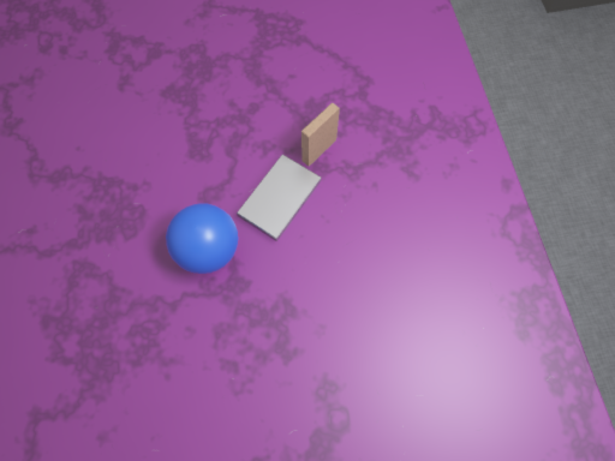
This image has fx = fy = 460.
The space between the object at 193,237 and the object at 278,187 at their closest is 0.6 inches.
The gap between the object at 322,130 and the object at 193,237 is 3.5 inches.
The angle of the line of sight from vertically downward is 20°.
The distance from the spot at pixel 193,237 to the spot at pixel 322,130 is 5.5 inches.
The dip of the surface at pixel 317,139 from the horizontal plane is 90°.
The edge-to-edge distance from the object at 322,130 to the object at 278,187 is 0.2 inches.
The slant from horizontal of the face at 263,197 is 0°.
